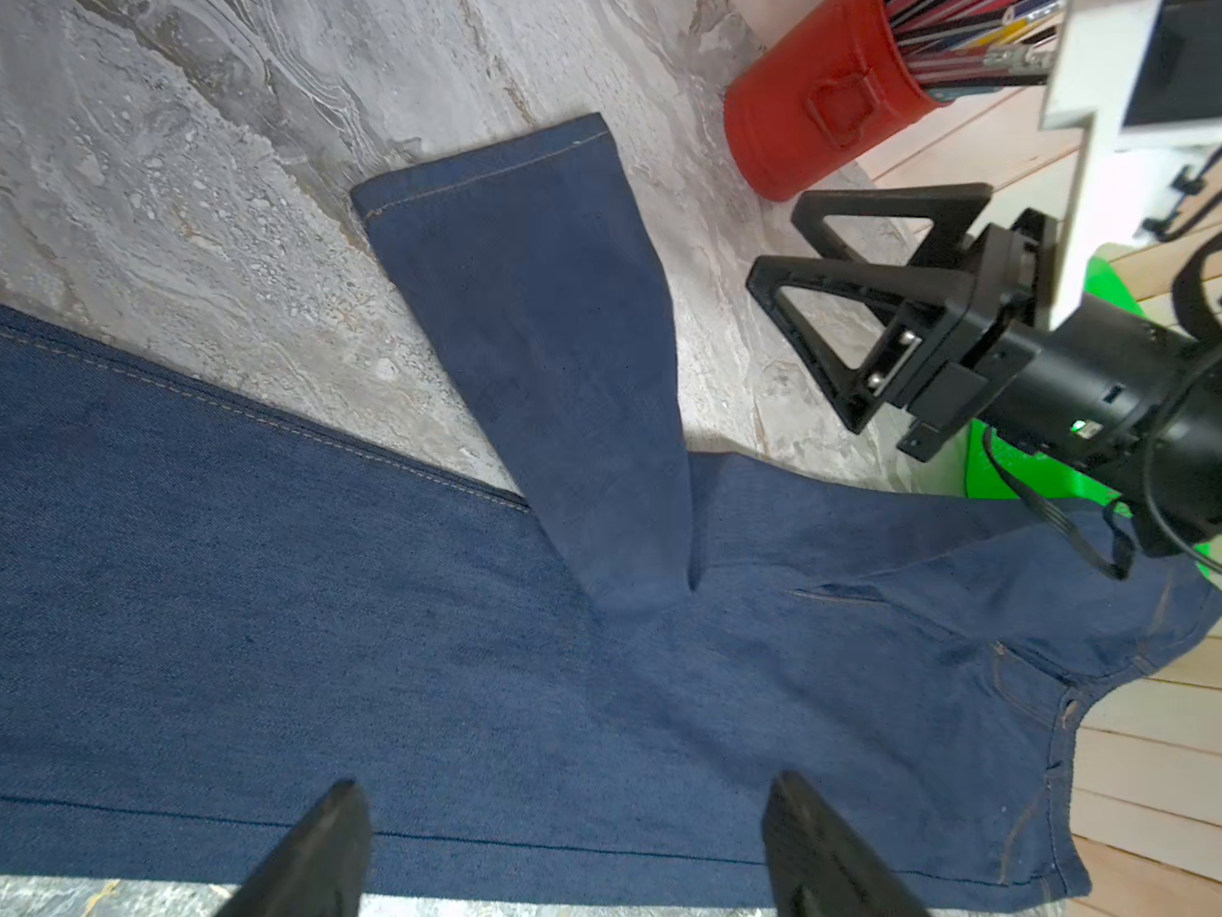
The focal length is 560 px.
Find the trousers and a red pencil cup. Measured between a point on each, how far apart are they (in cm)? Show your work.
Trousers: at (147, 610), depth ≈ 21.2 cm
Red pencil cup: at (828, 94), depth ≈ 34.5 cm
Difference across the image ≈ 42.0 cm
Depth difference = 34.5 − 21.2 = 13.3 cm
Straight-line distance = √(difference across the image² + depth difference²) = √(42.0² + 13.3²) = 44.1 cm
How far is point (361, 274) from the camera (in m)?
0.26
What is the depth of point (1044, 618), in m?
0.47
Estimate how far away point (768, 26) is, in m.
0.45
